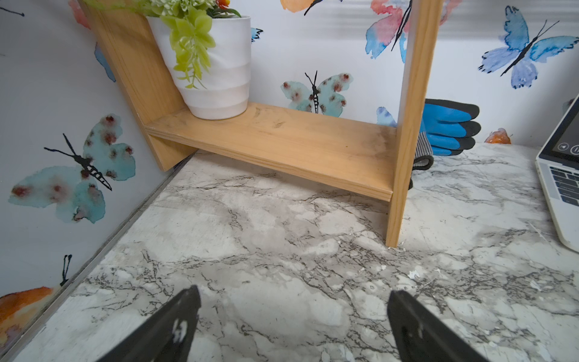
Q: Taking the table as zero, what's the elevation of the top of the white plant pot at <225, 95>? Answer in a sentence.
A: Its top is 19.3 cm up.
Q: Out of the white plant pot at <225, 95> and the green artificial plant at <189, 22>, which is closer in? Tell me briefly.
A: Looks like the green artificial plant.
